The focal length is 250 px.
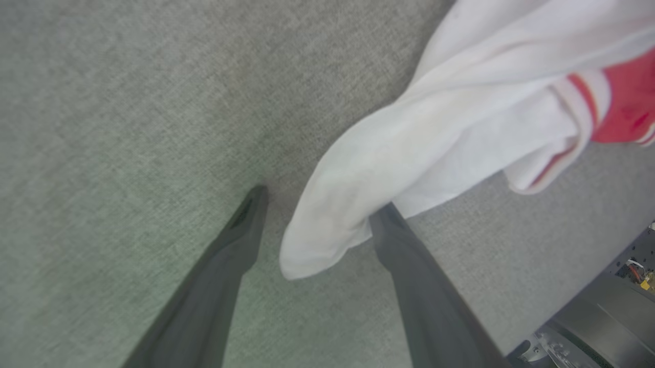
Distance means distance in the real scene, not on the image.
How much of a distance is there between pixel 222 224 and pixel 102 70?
66mm

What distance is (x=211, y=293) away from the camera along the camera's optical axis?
64mm

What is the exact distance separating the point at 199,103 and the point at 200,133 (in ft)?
0.03

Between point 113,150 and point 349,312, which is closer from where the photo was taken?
point 113,150

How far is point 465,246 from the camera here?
111mm

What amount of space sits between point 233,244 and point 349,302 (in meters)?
0.06

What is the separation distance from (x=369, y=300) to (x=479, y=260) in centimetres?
5.5

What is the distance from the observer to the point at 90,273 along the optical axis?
0.296 ft

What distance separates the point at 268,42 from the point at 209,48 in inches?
0.79

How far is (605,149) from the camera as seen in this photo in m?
0.11

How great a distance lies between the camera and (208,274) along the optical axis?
6.5 cm

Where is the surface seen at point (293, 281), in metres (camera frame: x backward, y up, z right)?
(-0.101, -0.043, -0.013)

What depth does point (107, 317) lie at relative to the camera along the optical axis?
0.308 ft

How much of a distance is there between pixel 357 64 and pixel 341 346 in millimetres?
120

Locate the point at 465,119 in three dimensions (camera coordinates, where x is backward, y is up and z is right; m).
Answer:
(-0.077, 0.018, 0.043)

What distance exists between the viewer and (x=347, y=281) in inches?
4.13

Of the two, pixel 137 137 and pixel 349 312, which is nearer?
pixel 137 137

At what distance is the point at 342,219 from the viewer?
0.09 metres

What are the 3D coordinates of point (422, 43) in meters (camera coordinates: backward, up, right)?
(-0.090, 0.048, 0.035)

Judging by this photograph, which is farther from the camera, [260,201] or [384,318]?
[384,318]

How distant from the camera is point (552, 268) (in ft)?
0.40
